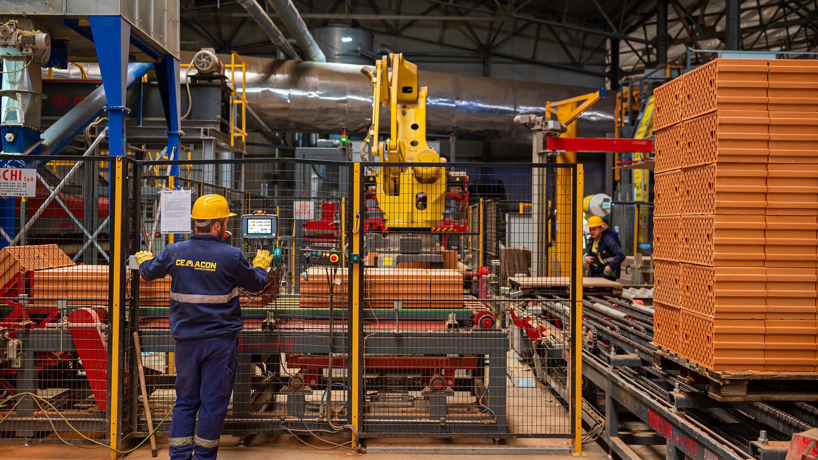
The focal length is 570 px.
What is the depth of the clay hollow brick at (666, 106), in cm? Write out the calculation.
Edge pixels: (682, 76), (653, 130)
Actual size: about 43.7 cm
Size in pixels = sqrt((682 - 653)^2 + (130 - 76)^2) = 61 px
Distance = focal length * actual size / size in pixels = 570 * 43.7 / 61 = 408.3 cm
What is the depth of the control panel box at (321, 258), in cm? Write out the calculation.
Edge pixels: (299, 257), (341, 257)
Actual size: about 33.4 cm
Size in pixels = 341 - 299 = 42 px
Distance = focal length * actual size / size in pixels = 570 * 33.4 / 42 = 453.3 cm
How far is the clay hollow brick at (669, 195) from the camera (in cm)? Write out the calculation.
Edge pixels: (667, 171), (667, 215)
Actual size: about 31.1 cm
Size in pixels = 215 - 171 = 44 px
Distance = focal length * actual size / size in pixels = 570 * 31.1 / 44 = 402.9 cm
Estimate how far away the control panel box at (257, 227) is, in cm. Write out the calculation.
Edge pixels: (241, 226), (277, 226)
Actual size: about 27.6 cm
Size in pixels = 277 - 241 = 36 px
Distance = focal length * actual size / size in pixels = 570 * 27.6 / 36 = 437.0 cm
